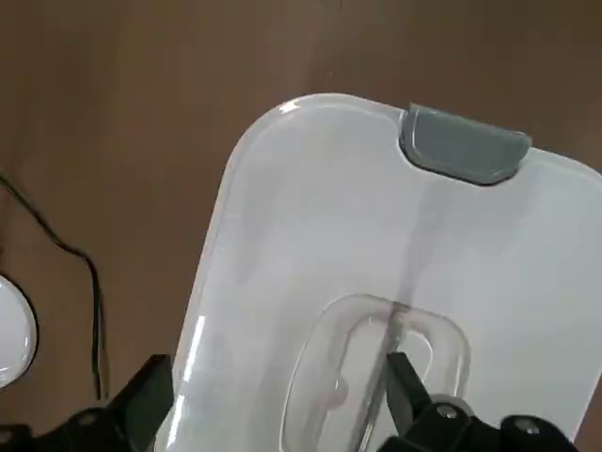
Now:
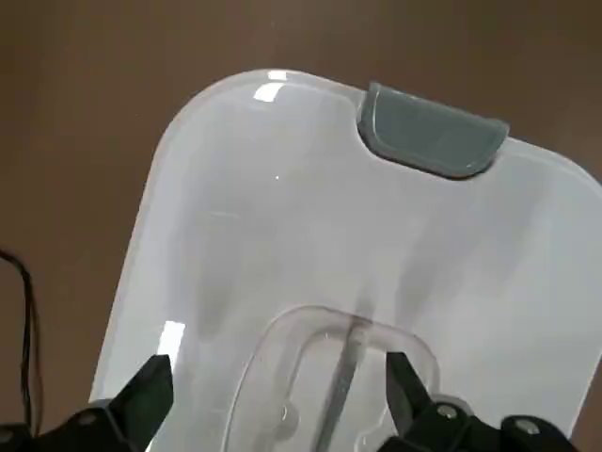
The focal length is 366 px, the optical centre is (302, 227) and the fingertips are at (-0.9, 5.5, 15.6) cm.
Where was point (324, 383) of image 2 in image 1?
[370, 360]
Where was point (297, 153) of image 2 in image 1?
[347, 165]
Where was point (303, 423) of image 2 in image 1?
[352, 393]
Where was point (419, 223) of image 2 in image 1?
[451, 224]
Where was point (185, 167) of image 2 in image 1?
[253, 180]
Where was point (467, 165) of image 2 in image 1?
[494, 173]
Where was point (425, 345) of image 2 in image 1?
[458, 327]
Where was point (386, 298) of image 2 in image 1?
[422, 286]
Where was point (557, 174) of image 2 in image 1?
[576, 180]
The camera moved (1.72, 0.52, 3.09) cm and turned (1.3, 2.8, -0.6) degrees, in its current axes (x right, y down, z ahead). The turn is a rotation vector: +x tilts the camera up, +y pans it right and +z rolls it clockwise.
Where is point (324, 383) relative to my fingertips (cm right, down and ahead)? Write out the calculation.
Same point in image 1: (370, 360)
Lens distortion: small
Without the rotation = (370, 360) rotated by (-1.3, -2.8, 0.6) degrees = (351, 369)
Disparity in x = 351 - 324 = 27 px
Pixels from centre = 351 - 302 = 49 px
Depth = (focal length × move right - pixels from centre × move ahead) / disparity = (366 × 1.72 - 49 × 3.09) / 27 = (629.52 - 151.41) / 27 = 478.11 / 27 = 17.7 cm
Right of the camera = (x - centre x) × depth / focal length = (324 - 302) × 17.7 / 366 = 1.1 cm
Down from the camera = (y - centre y) × depth / focal length = (383 - 227) × 17.7 / 366 = 7.5 cm
From the fingertips = (right, down, depth) - fingertips = (1.1, 7.5, 17.7) - (-0.9, 5.5, 15.6) = (2.0, 2.0, 2.1) cm
If I closed now, would that point be between the fingertips? no
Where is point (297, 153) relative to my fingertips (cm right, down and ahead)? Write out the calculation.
Same point in image 1: (347, 165)
Lens distortion: small
Without the rotation = (347, 165) rotated by (-1.3, -2.8, 0.6) degrees = (329, 174)
Disparity in x = 329 - 297 = 32 px
Pixels from centre = 329 - 302 = 27 px
Depth = (focal length × move right - pixels from centre × move ahead) / disparity = (366 × 1.72 - 27 × 3.09) / 32 = (629.52 - 83.43) / 32 = 546.09 / 32 = 17.1 cm
Right of the camera = (x - centre x) × depth / focal length = (297 - 302) × 17.1 / 366 = -0.2 cm
Down from the camera = (y - centre y) × depth / focal length = (153 - 227) × 17.1 / 366 = -3.5 cm
From the fingertips = (right, down, depth) - fingertips = (-0.2, -3.5, 17.1) - (-0.9, 5.5, 15.6) = (0.7, -9.0, 1.5) cm
If I closed now, would that point be between the fingertips? no
